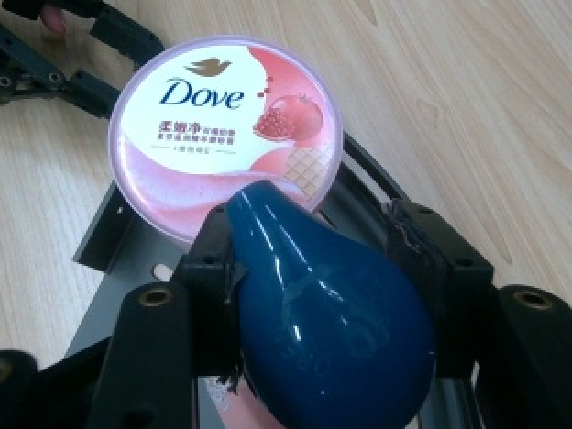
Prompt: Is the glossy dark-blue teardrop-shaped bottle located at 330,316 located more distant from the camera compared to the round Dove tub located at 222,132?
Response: no

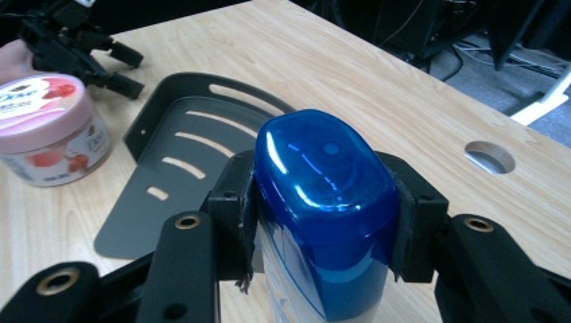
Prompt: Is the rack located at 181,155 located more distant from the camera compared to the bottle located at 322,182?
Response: yes

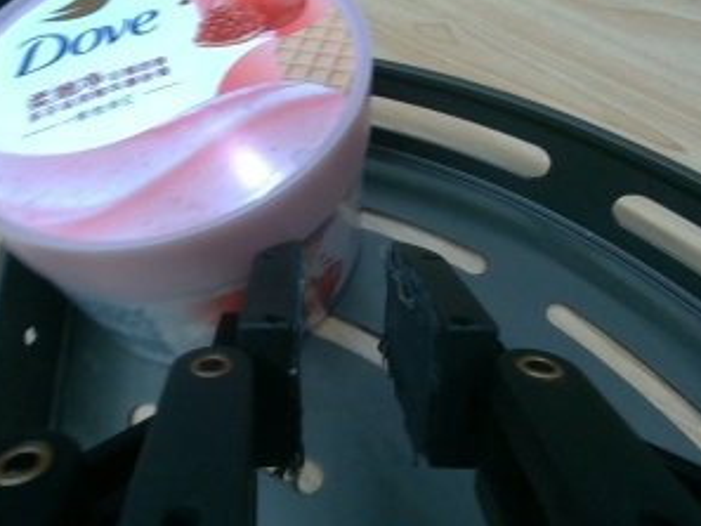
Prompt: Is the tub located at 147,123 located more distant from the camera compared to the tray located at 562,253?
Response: no

